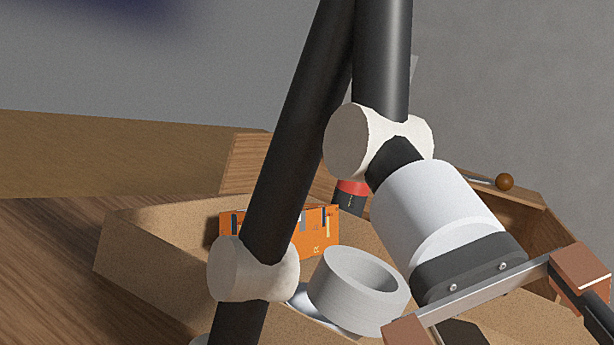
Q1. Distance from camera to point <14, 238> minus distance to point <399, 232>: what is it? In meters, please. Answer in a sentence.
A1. Point <14, 238> sits 0.426 meters further back.

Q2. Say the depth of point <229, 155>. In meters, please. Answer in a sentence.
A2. Point <229, 155> sits about 2.307 meters away.

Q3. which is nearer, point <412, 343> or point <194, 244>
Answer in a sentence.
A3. It's point <412, 343>.

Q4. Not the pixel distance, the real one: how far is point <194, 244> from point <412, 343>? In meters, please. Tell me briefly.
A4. About 0.638 meters apart.

